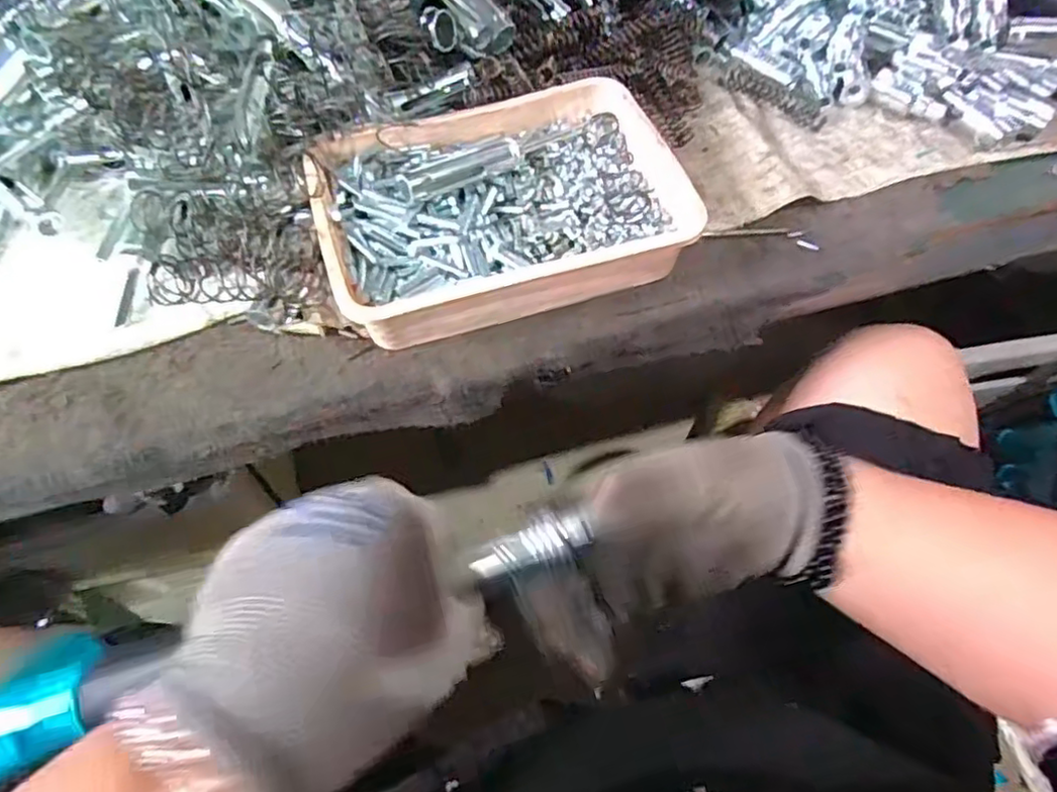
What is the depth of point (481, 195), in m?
0.351
